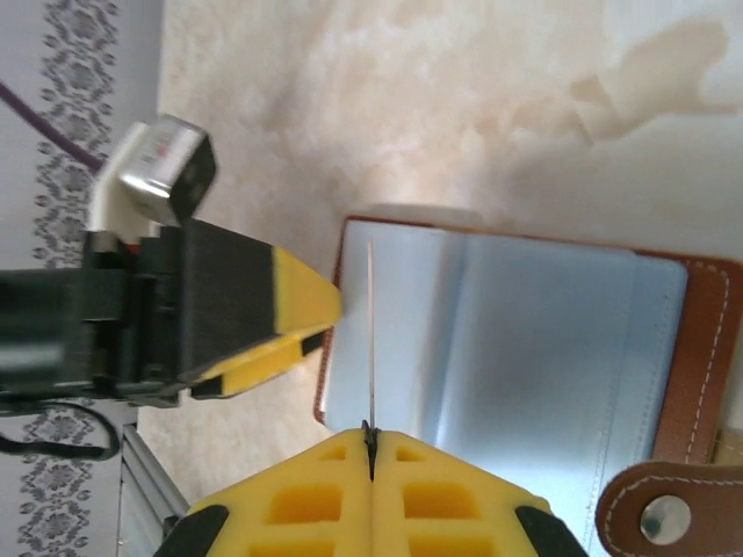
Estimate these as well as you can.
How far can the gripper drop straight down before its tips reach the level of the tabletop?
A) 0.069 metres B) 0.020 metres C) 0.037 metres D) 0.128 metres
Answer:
A
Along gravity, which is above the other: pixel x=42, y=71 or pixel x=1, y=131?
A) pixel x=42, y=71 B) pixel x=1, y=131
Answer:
B
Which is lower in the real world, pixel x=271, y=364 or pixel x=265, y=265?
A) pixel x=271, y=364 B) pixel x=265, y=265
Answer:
A
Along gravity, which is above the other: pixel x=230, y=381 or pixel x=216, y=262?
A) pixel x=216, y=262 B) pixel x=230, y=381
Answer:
A
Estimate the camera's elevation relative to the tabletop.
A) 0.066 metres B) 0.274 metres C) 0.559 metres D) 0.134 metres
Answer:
D
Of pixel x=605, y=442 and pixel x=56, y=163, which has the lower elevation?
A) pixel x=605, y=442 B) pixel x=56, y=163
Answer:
A
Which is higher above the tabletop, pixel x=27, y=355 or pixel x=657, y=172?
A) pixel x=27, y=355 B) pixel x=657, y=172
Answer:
A
